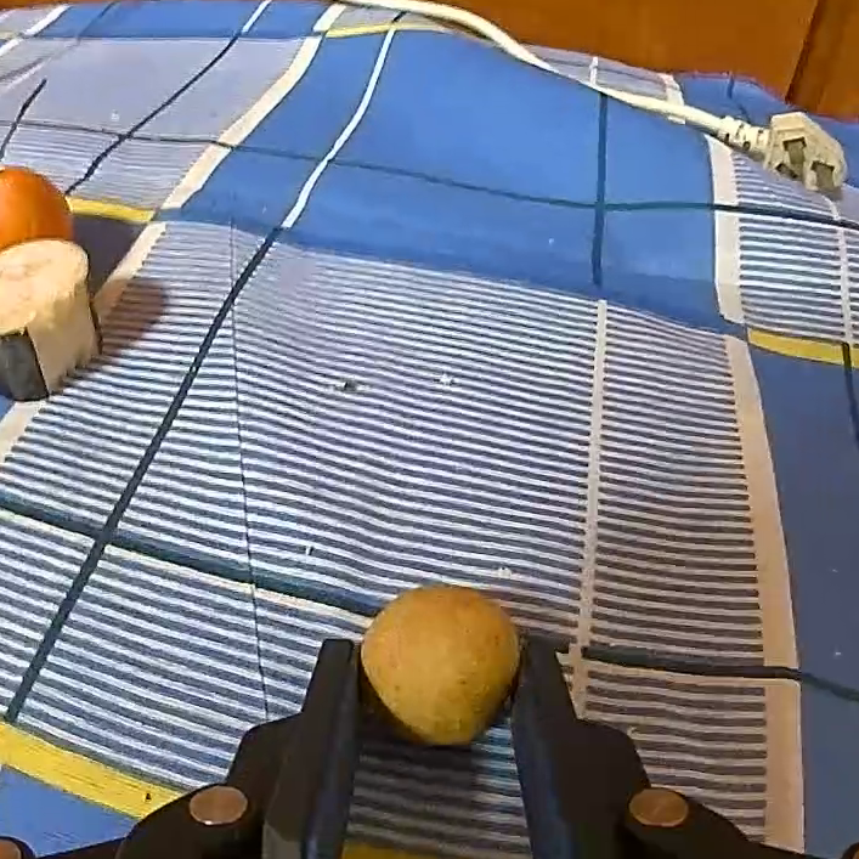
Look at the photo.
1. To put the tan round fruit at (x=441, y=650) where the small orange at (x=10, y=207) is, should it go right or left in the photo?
left
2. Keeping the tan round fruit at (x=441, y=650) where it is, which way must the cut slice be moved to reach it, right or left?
right
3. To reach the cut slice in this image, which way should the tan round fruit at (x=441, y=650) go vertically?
up
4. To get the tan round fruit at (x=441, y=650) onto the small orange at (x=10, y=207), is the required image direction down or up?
up
